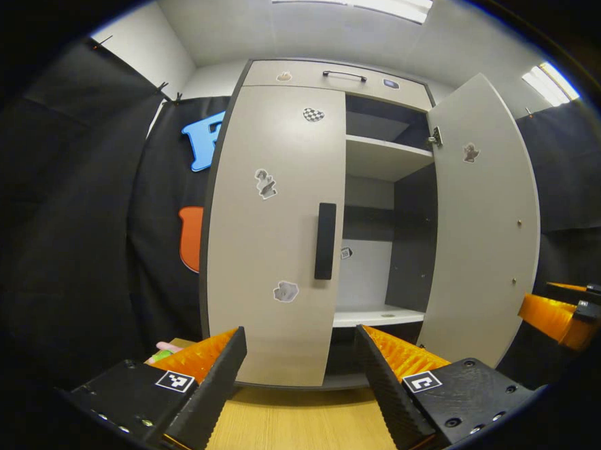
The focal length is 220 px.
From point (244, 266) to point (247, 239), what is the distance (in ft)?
0.181

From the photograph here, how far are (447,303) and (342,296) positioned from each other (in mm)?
376

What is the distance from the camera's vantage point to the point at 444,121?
1.178ft

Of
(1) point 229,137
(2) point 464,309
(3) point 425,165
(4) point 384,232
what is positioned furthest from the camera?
(4) point 384,232

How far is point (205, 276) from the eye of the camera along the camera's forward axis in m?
0.363

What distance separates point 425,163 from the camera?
1.569ft

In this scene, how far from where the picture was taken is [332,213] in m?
0.349

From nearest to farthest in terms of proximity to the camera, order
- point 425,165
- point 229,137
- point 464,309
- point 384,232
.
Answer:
point 464,309 < point 229,137 < point 425,165 < point 384,232

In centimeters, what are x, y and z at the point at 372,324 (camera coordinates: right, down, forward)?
(15.5, 24.5, 40.7)

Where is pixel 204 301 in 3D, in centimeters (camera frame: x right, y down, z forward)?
(-18.4, 16.1, 36.0)

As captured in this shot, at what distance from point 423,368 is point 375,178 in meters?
0.684

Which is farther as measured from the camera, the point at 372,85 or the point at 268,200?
the point at 372,85

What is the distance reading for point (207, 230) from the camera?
0.367 metres

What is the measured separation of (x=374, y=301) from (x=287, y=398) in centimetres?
46.4

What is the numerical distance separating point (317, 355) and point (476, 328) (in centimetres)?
31.8

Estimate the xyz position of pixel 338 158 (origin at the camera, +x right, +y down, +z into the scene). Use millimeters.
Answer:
(73, -146, 395)

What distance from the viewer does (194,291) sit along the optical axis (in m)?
0.767

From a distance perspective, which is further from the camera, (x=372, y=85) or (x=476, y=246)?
(x=372, y=85)

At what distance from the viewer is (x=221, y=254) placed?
367 mm

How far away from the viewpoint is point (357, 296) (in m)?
0.676

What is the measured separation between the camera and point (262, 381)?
1.171 feet

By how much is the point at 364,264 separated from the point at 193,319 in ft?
2.417

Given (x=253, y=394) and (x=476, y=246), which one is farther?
(x=253, y=394)
